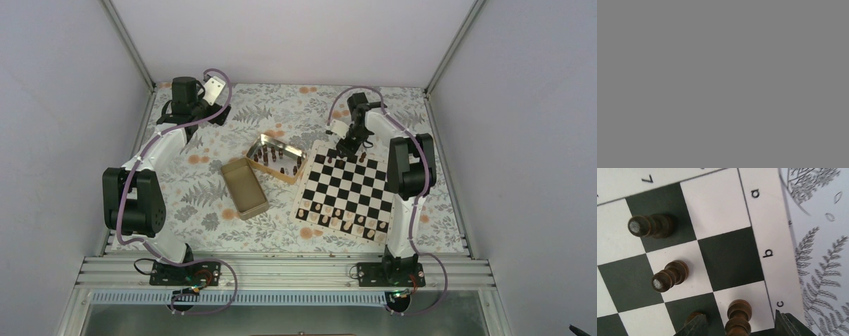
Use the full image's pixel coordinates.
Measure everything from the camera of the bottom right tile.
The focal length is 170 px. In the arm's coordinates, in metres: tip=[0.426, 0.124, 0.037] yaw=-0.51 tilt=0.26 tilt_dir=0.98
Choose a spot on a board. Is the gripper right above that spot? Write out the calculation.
Board: at (727, 258)
Where the gripper would land: (744, 323)
Gap right in the picture ≈ -0.011 m
Gap up in the picture ≈ 0.034 m
Picture right, in the arm's axes = (cos(yaw), sin(yaw)) = (cos(-0.51), sin(-0.51)) = (0.873, -0.488)
Picture up, in the arm's axes = (-sin(yaw), cos(yaw)) = (0.488, 0.873)
Move = gap right * picture right + gap up * picture up = -0.011 * (0.873, -0.488) + 0.034 * (0.488, 0.873) = (0.007, 0.035) m
Target = tip + move = (0.426, 0.124) + (0.007, 0.035) = (0.433, 0.159) m
Length of the move = sqrt(0.007^2 + 0.035^2) = 0.036 m
Lined up (within 0.02 m)? 0.036 >= 0.02, so no
